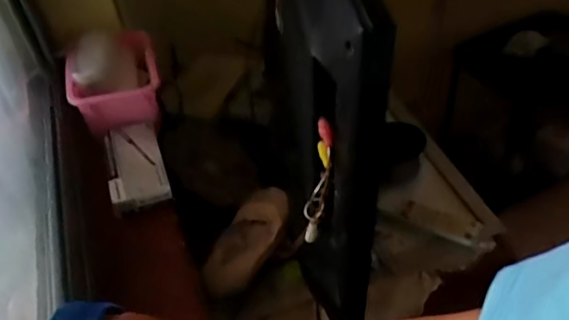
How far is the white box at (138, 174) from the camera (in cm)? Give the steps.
Edges: (123, 126), (142, 207)
True size ≈ 11.3 cm
Size in pixels = √((142 − 123)² + (207 − 126)²) = 83 px
Focal length ≈ 540 px
Distance from the camera = focal length × true size / size in pixels = 540 × 11.3 / 83 = 73.5 cm
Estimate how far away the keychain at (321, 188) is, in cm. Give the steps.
Edges: (328, 122), (308, 242)
True size ≈ 12.1 cm
Size in pixels = √((328 − 308)² + (242 − 122)²) = 122 px
Distance from the camera = focal length × true size / size in pixels = 540 × 12.1 / 122 = 53.6 cm
